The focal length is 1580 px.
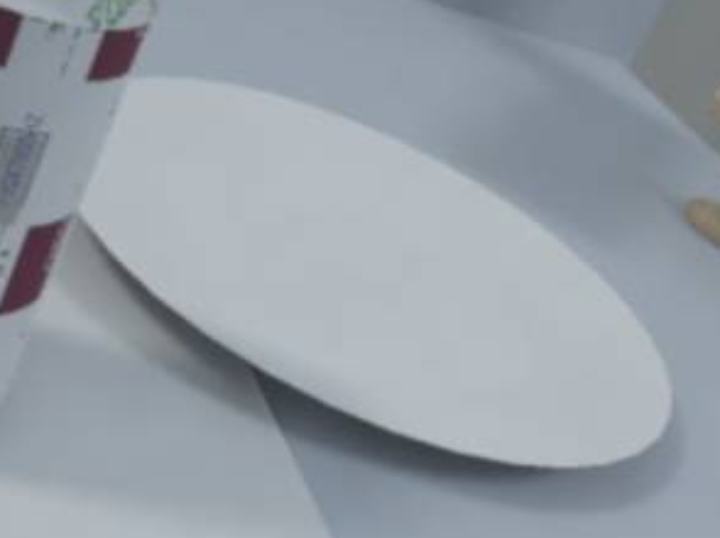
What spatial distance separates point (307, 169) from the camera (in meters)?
0.704

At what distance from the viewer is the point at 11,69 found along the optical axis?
37.1 cm

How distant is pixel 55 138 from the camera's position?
0.389m

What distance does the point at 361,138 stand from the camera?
0.742m

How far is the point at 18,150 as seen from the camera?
1.260 ft

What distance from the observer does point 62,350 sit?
0.502m

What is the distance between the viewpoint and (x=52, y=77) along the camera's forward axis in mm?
377
